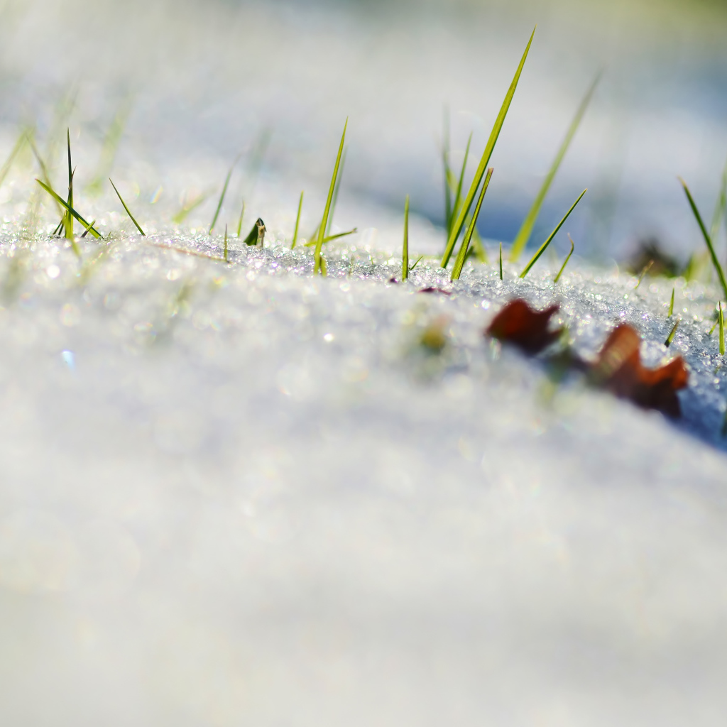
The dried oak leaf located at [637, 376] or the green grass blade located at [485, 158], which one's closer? dried oak leaf
